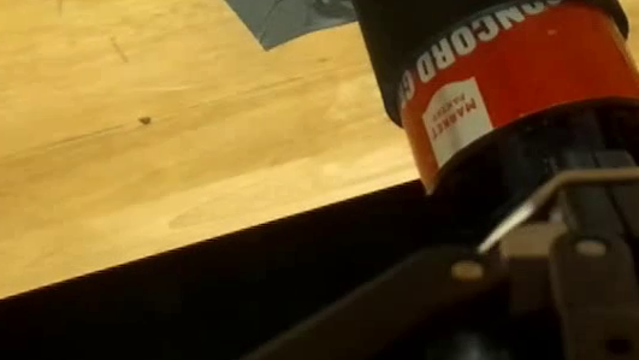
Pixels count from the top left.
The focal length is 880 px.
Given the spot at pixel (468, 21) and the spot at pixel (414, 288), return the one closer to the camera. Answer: The spot at pixel (414, 288).
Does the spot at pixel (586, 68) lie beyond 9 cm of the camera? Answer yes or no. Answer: Yes.
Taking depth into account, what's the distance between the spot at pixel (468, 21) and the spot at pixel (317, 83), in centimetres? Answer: 15.8 cm.
